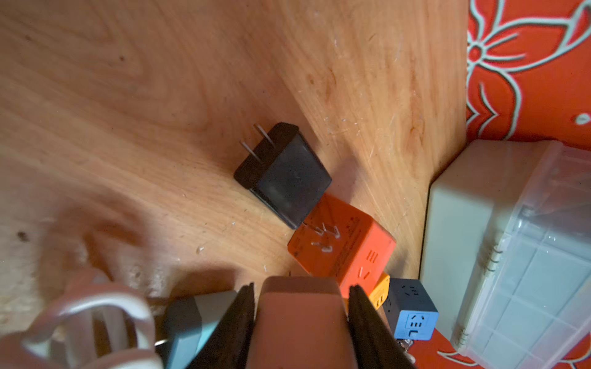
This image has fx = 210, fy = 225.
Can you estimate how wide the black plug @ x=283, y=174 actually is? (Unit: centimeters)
5.8 cm
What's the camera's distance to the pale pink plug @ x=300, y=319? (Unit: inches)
3.0 in
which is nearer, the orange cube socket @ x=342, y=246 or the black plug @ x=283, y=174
the black plug
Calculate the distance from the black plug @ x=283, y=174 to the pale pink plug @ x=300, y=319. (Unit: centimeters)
7.4 cm
